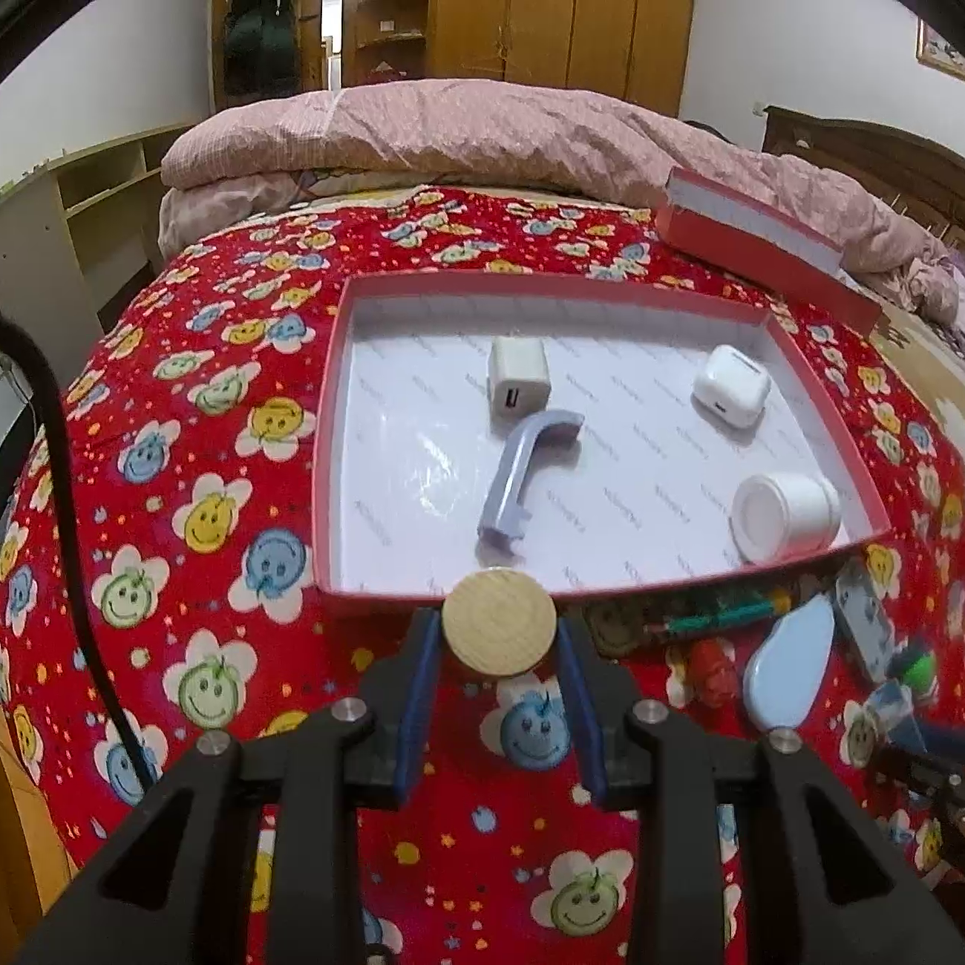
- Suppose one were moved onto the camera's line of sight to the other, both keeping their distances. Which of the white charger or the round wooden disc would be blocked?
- The white charger
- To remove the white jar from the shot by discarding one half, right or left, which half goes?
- Right
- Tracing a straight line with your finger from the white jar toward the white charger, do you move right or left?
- Left
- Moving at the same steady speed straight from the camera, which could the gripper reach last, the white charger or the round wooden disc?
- The white charger
